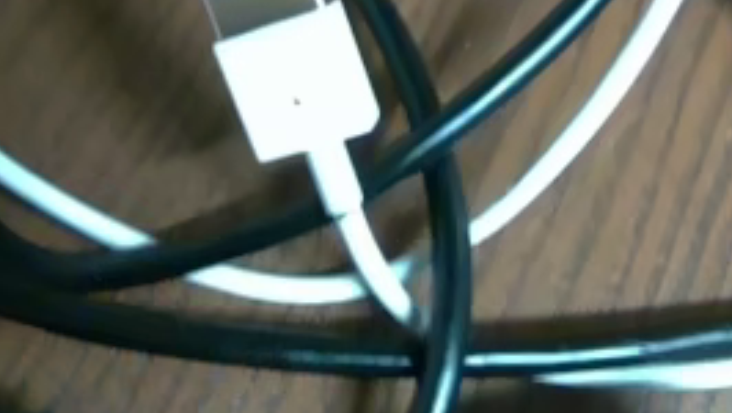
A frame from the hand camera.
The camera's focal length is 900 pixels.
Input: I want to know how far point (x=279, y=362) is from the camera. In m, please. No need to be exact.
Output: 0.10 m
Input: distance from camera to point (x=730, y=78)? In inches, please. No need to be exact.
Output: 5 in
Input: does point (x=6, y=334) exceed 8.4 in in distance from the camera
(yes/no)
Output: no
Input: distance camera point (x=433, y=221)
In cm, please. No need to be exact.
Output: 11 cm
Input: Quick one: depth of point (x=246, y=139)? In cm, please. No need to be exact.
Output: 12 cm
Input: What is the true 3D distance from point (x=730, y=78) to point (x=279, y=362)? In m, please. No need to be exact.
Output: 0.08 m
